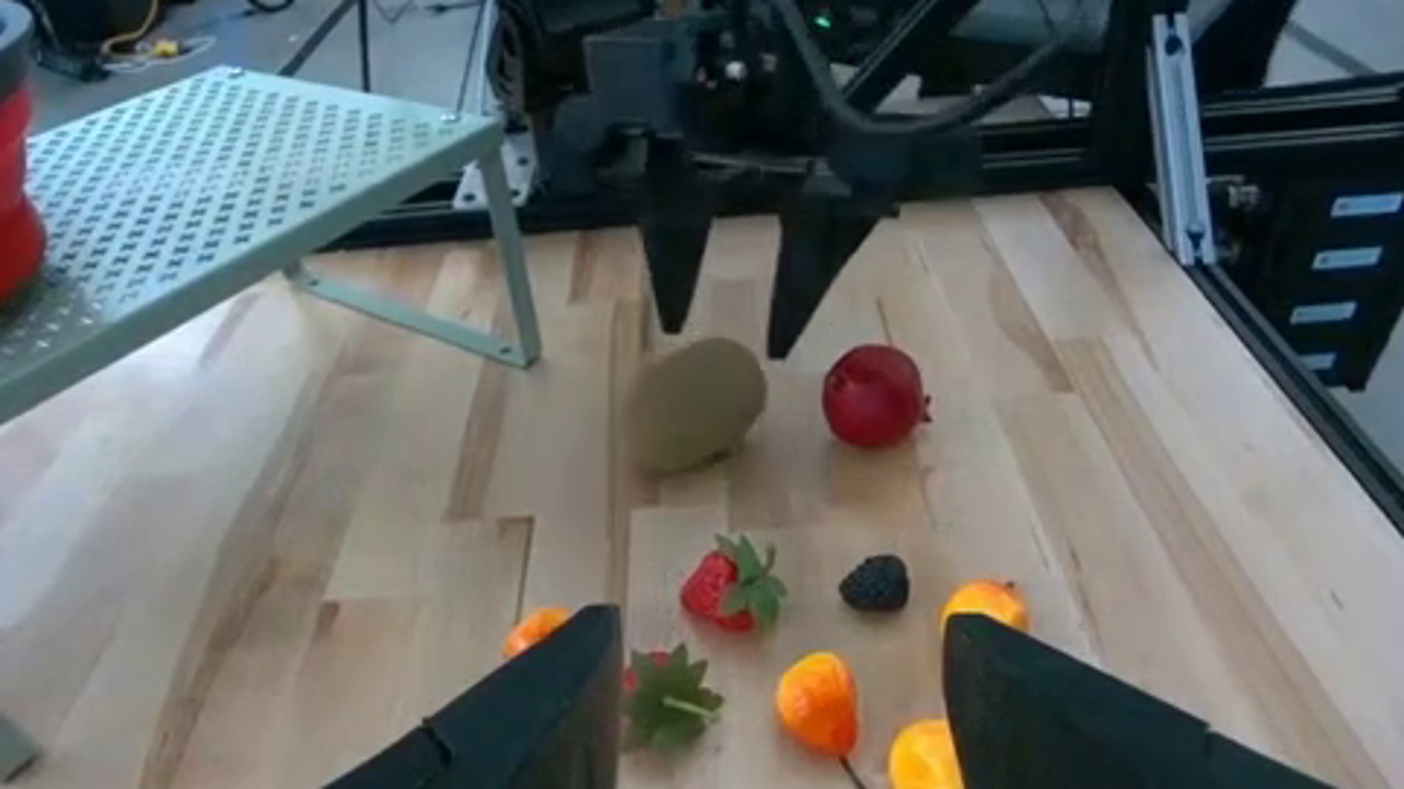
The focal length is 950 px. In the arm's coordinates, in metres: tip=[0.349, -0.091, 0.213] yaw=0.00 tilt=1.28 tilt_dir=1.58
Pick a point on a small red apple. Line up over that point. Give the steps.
Small red apple: pixel (875, 397)
Spot straight below the gripper: below the picture
Offset right in the picture: about 0.063 m
Offset up in the picture: about 0.286 m
Picture right, in the arm's axes = (cos(yaw), sin(yaw)) = (cos(0.00), sin(0.00)) = (1.000, 0.000)
Picture up, in the arm's axes = (-sin(yaw), cos(yaw)) = (0.000, 1.000)
Move = offset right * picture right + offset up * picture up = 0.063 * (1.000, 0.000) + 0.286 * (0.000, 1.000) = (0.063, 0.286) m
Goal = tip + move = (0.349, -0.091) + (0.063, 0.286) = (0.412, 0.195) m
Length of the move = sqrt(0.063^2 + 0.286^2) = 0.293 m
Lined up before the move (within 0.02 m)? 0.293 >= 0.02, so no
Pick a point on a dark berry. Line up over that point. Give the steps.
Dark berry: pixel (875, 580)
Spot straight below the gripper: below the picture
Offset right in the picture: about 0.052 m
Offset up in the picture: about 0.194 m
Picture right, in the arm's axes = (cos(yaw), sin(yaw)) = (cos(0.00), sin(0.00)) = (1.000, 0.000)
Picture up, in the arm's axes = (-sin(yaw), cos(yaw)) = (0.000, 1.000)
Move = offset right * picture right + offset up * picture up = 0.052 * (1.000, 0.000) + 0.194 * (0.000, 1.000) = (0.052, 0.194) m
Goal = tip + move = (0.349, -0.091) + (0.052, 0.194) = (0.401, 0.103) m
Length of the move = sqrt(0.052^2 + 0.194^2) = 0.201 m
Lined up before the move (within 0.02 m)? 0.201 >= 0.02, so no
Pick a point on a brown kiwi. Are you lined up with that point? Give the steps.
Brown kiwi: pixel (697, 403)
Spot straight below the gripper: below the picture
Offset right in the picture: about -0.017 m
Offset up in the picture: about 0.309 m
Picture right, in the arm's axes = (cos(yaw), sin(yaw)) = (cos(0.00), sin(0.00)) = (1.000, 0.000)
Picture up, in the arm's axes = (-sin(yaw), cos(yaw)) = (0.000, 1.000)
Move = offset right * picture right + offset up * picture up = -0.017 * (1.000, 0.000) + 0.309 * (0.000, 1.000) = (-0.017, 0.309) m
Goal = tip + move = (0.349, -0.091) + (-0.017, 0.309) = (0.332, 0.218) m
Length of the move = sqrt((-0.017)^2 + 0.309^2) = 0.309 m
Lined up (within 0.02 m)? 0.309 >= 0.02, so no
